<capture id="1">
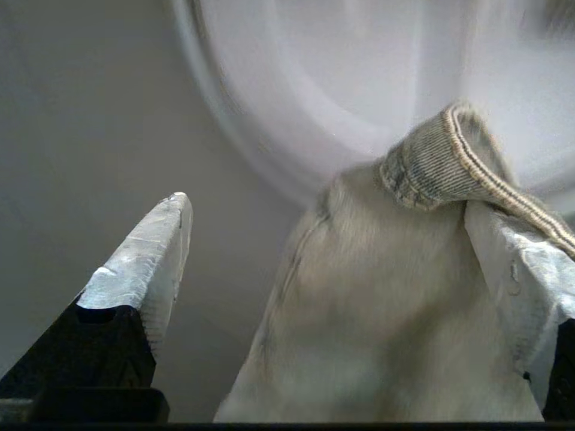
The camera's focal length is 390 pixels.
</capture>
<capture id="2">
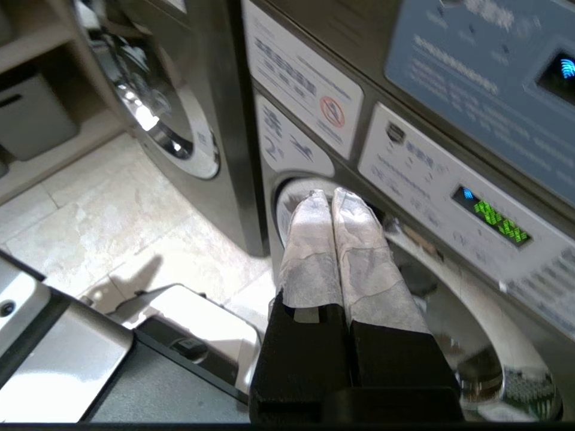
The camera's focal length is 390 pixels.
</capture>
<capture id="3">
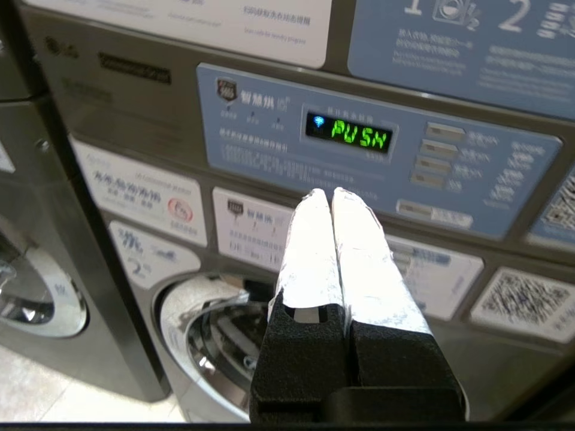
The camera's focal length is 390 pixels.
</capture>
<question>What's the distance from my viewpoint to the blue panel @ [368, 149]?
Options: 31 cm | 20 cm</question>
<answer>31 cm</answer>
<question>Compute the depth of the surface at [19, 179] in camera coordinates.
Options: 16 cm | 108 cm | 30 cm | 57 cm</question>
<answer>57 cm</answer>
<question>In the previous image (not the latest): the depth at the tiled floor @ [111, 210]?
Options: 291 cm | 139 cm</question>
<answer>139 cm</answer>
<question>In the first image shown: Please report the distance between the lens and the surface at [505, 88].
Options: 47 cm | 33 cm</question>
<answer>47 cm</answer>
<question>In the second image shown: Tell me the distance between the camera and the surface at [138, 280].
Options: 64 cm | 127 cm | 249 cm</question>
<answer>127 cm</answer>
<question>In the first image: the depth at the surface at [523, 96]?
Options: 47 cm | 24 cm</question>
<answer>47 cm</answer>
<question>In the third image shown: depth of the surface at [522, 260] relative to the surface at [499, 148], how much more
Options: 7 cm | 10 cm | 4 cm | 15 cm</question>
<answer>7 cm</answer>
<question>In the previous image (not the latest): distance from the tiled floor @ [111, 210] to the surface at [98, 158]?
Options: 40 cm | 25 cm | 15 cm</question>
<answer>25 cm</answer>
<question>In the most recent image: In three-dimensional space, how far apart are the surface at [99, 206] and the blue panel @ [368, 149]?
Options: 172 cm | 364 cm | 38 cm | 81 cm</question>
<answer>38 cm</answer>
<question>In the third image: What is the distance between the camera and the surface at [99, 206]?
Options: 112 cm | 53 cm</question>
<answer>53 cm</answer>
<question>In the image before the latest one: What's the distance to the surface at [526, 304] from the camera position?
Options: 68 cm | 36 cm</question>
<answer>36 cm</answer>
